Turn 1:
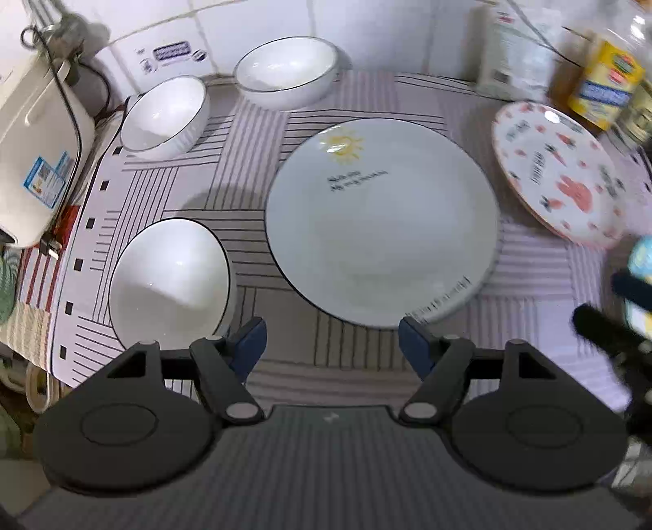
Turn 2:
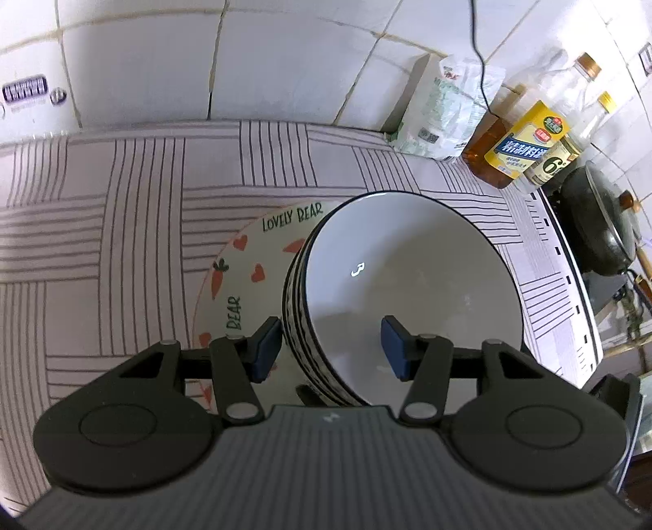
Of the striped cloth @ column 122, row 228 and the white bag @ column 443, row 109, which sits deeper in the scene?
The white bag.
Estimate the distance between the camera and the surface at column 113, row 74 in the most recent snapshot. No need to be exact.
Approximately 16 centimeters.
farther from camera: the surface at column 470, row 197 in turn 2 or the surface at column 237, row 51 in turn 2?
The surface at column 470, row 197 in turn 2.
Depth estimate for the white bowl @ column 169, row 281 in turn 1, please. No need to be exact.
Approximately 26 centimeters.
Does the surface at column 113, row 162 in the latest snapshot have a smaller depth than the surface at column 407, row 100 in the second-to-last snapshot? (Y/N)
Y.
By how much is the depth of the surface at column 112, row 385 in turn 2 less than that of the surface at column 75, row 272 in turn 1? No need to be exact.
22 centimeters.
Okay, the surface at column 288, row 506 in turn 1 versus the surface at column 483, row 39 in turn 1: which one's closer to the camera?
The surface at column 288, row 506 in turn 1.
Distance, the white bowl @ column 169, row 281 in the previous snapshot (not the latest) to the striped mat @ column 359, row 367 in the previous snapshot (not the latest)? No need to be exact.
Approximately 18 centimeters.
